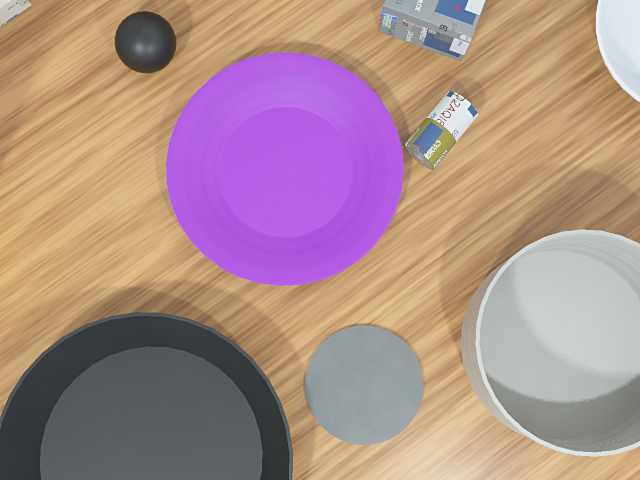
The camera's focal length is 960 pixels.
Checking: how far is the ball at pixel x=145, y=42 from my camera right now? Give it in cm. Approx. 79.8 centimeters.
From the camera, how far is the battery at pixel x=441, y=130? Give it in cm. Approx. 80.6 centimeters.
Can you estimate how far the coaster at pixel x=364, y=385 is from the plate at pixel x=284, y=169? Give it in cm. Approx. 19.7 centimeters.
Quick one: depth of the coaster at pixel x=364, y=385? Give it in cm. Approx. 80.8 centimeters.
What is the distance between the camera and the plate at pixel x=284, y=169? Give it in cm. Approx. 83.2 centimeters.
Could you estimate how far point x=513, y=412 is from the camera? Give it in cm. Approx. 80.4 centimeters.
